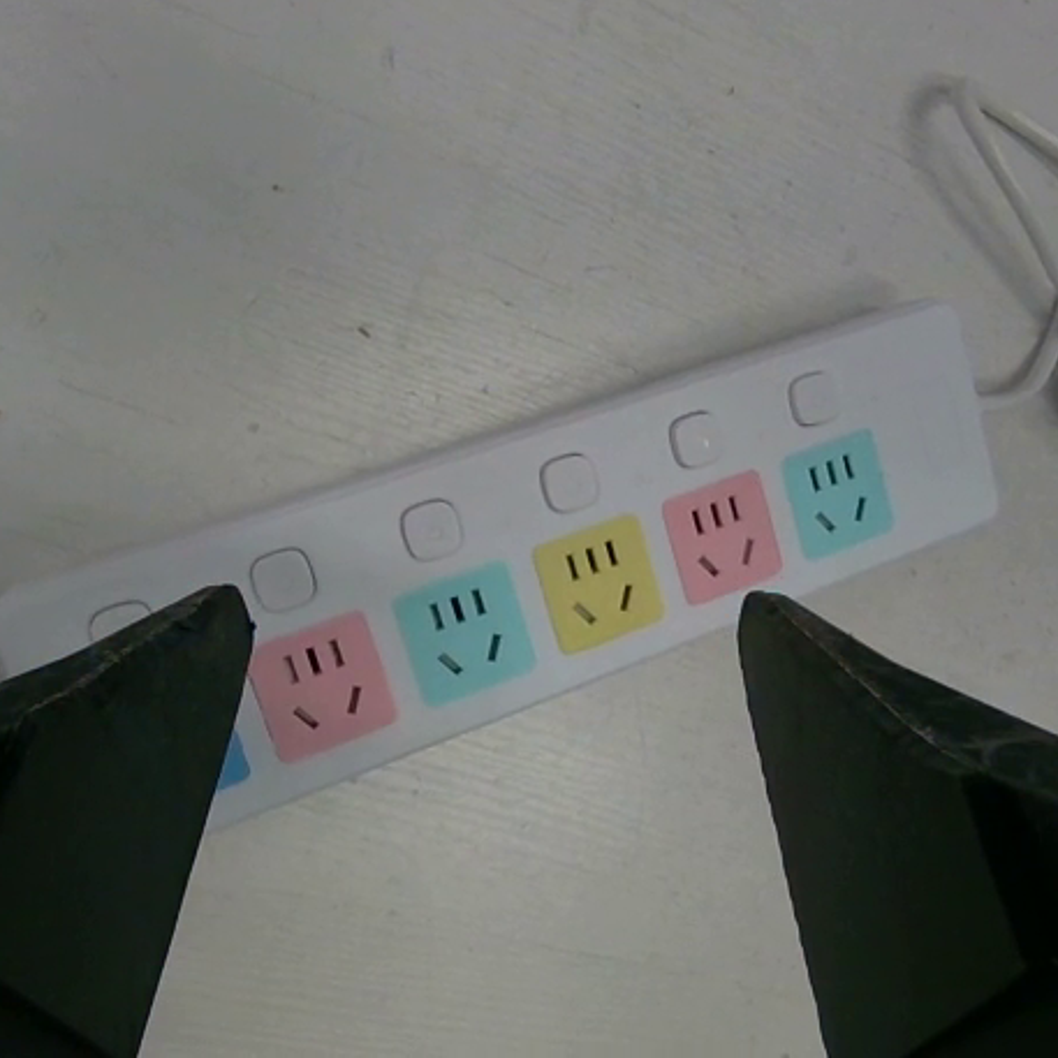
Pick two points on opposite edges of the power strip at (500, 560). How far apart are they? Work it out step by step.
Real span: about 7.6 cm
Endpoints: (464, 446), (544, 697)
Span in pixels = sqrt((544 - 464)^2 + (697 - 446)^2) = 263 px
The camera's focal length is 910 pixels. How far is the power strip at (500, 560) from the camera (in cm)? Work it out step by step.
Distance from the camera = focal length * real span / span in pixels = 910 * 7.6 / 263 = 26.3 cm
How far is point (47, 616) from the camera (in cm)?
22.6
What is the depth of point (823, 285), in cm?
31.4
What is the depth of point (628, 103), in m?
0.291
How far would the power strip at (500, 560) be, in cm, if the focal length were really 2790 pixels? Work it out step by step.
Distance from the camera = focal length * real span / span in pixels = 2790 * 7.6 / 263 = 80.6 cm
